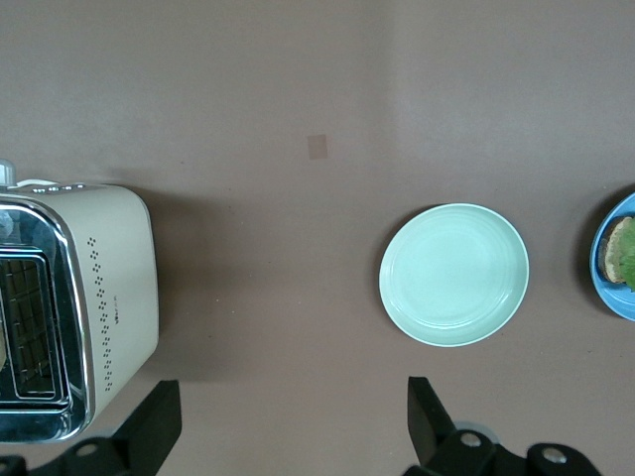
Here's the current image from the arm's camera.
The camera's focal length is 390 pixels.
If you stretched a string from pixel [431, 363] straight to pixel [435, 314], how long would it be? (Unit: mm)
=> approx. 80 millimeters
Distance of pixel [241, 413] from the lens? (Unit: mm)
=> approx. 579 millimeters
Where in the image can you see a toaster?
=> [100, 297]
